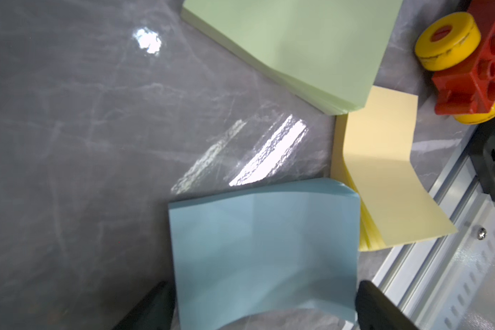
- From this view, does the blue page near (265, 246) appear wider than 9 cm?
- No.
- If you start at the blue page near (265, 246) and move toward the green page near (301, 11) in the picture, do you go down or up?
- Up.
